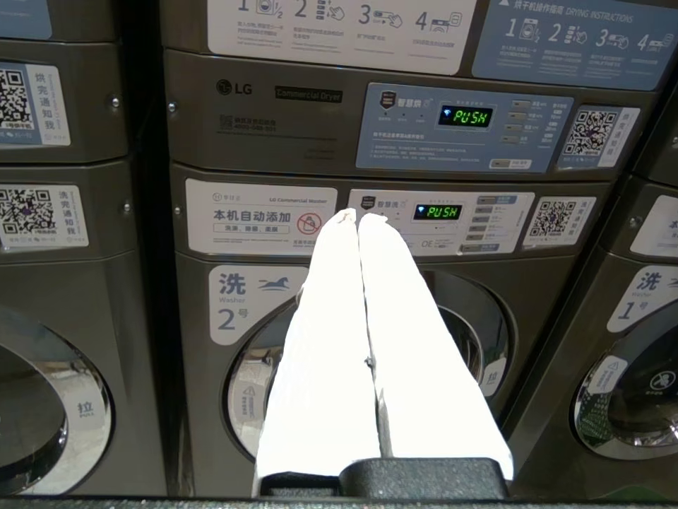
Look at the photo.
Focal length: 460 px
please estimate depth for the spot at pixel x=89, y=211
56.1 cm
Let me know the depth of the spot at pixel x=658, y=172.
72.8 cm
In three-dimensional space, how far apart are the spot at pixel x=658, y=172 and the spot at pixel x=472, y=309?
34.9 cm
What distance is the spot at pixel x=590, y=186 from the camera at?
71.0 cm
